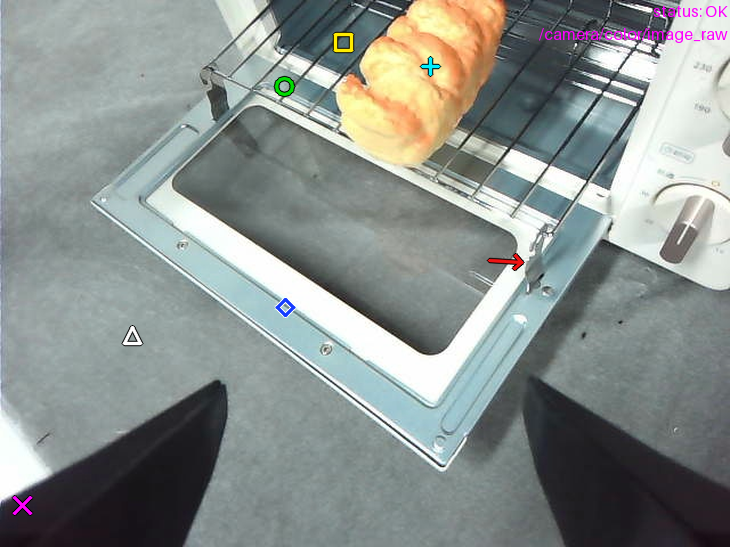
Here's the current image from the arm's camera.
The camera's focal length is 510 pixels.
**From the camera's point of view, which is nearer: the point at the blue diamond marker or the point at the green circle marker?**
point at the blue diamond marker

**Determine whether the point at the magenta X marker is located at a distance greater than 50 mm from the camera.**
yes

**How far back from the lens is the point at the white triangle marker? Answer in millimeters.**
351

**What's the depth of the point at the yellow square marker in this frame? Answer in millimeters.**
426

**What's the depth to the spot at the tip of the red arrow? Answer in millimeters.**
274

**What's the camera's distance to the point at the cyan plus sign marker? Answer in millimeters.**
248

